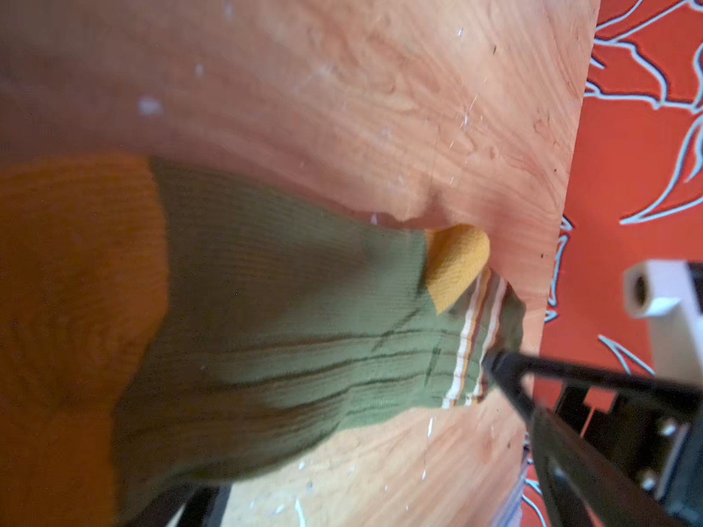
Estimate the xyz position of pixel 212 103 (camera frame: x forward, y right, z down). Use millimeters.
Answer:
(86, -38, -42)

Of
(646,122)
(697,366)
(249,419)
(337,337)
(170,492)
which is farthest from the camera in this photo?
(646,122)

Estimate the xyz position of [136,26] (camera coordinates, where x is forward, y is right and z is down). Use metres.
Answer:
(0.073, -0.050, -0.052)

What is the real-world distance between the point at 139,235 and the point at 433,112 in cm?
14.0

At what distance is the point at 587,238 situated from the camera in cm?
42.1

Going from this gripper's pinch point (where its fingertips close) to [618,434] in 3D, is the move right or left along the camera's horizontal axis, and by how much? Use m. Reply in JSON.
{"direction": "right", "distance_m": 0.111}

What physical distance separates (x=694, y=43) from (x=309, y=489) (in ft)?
2.074

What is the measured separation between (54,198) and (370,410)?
132 mm

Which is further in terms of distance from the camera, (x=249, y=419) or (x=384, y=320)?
(x=384, y=320)

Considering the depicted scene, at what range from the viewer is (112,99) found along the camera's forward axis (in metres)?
0.073

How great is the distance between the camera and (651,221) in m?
0.367

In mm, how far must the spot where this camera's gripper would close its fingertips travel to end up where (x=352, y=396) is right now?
37

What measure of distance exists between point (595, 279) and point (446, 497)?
14.68 inches

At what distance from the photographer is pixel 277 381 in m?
0.104

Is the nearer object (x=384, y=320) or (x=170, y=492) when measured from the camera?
(x=170, y=492)

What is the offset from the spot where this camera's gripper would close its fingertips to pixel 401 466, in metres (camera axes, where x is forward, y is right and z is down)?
(0.092, 0.023, 0.071)

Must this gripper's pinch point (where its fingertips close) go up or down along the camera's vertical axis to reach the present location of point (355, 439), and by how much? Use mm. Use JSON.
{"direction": "down", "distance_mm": 34}

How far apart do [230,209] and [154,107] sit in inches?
1.11

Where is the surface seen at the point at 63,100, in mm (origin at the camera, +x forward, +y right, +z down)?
(68, -60, -32)

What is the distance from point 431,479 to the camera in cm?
21.9

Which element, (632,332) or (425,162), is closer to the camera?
(425,162)

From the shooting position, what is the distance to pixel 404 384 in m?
0.157

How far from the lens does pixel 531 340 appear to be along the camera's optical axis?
36.4 centimetres

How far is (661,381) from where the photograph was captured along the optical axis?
0.114 meters

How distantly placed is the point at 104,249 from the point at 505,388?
0.163 metres

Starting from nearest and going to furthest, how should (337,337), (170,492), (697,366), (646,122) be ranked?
(170,492), (337,337), (697,366), (646,122)

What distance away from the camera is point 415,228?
158 mm
